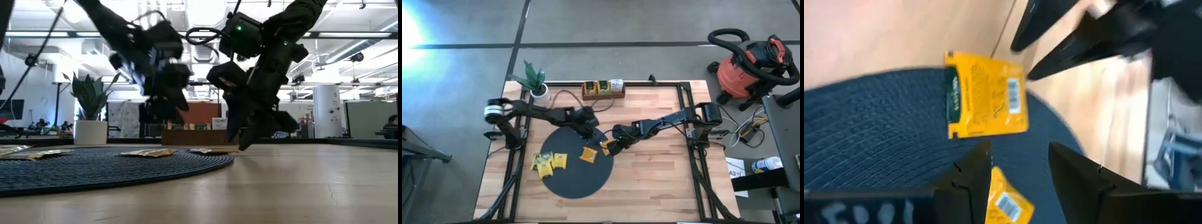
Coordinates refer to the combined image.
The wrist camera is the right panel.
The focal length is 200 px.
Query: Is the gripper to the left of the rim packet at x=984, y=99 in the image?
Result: no
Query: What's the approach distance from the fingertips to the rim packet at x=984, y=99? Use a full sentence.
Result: Along the tool axis, the rim packet at x=984, y=99 sits beyond the tool tip by 5.8 cm.
